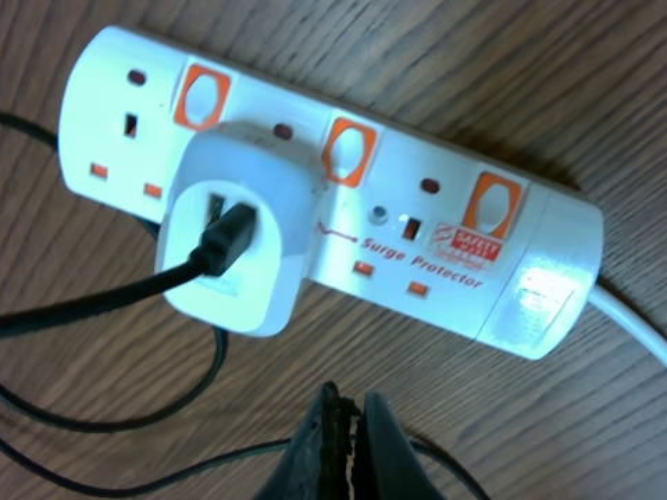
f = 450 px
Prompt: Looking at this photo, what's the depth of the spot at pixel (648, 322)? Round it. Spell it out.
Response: Eighteen centimetres.

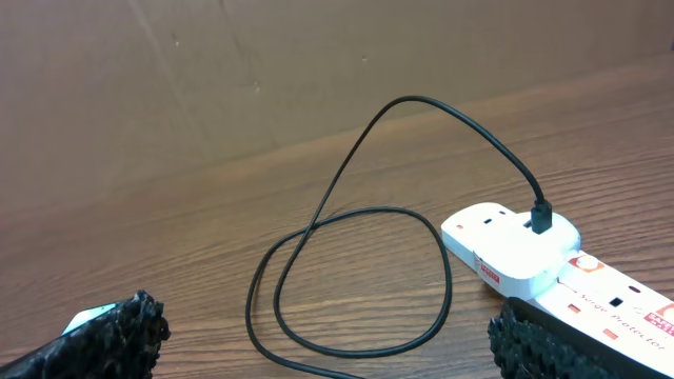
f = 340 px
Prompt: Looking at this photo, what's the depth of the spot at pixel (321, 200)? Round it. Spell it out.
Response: Forty-two centimetres.

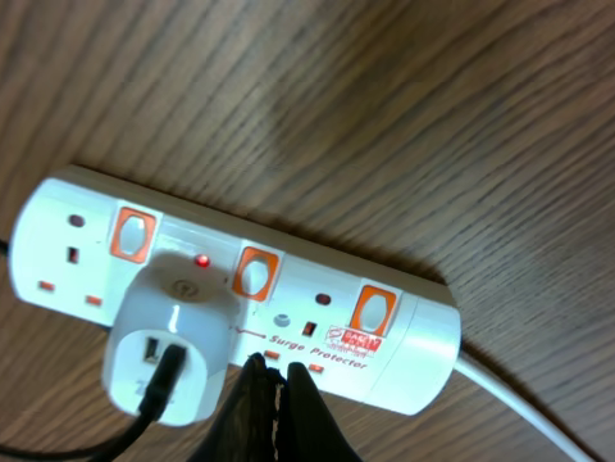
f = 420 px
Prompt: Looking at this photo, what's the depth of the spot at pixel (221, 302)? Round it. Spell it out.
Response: Sixteen centimetres.

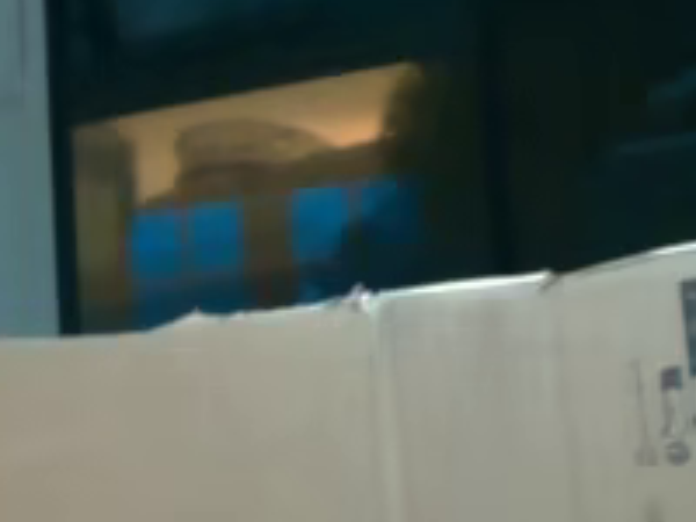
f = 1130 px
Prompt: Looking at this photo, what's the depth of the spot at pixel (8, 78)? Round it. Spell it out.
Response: Three hundred thirty-five centimetres.

